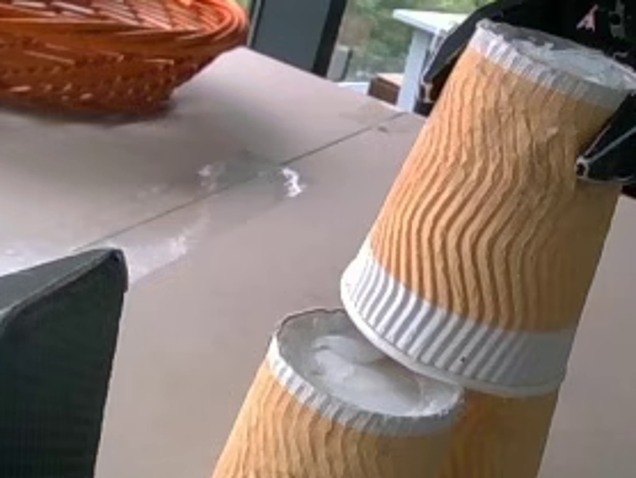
[request] Give a pixel on the top cup, and its distance along the optical axis in centimetres. If something is missing from the image, reply 'null'.
[reply] (495, 211), 22.5 cm
[request] Give me the direct distance from the spot at pixel (94, 433) to the spot at pixel (24, 323). (Unit: centimetres)
[reply] 2.0
[request] Report the depth value at the spot at pixel (486, 449). (Unit: centimetres)
[reply] 26.6
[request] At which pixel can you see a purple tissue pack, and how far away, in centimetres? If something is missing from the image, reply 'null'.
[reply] null
